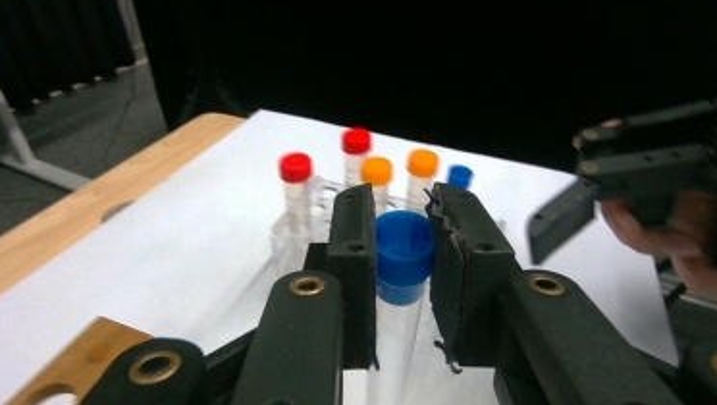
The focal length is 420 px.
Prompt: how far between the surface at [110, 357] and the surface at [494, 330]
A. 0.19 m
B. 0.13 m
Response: A

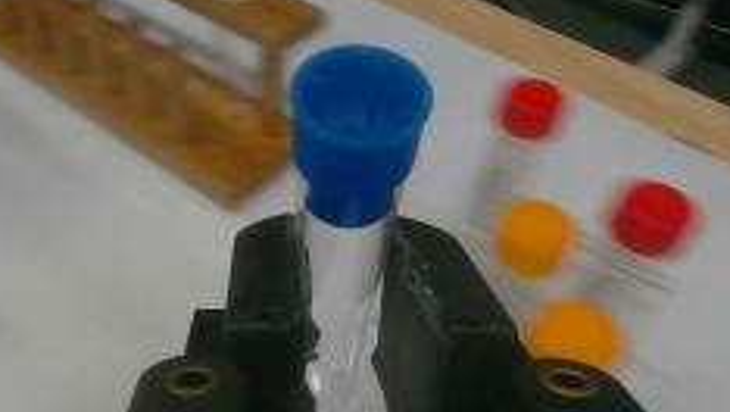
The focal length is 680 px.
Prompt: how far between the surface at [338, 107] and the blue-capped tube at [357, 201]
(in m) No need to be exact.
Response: 0.01 m

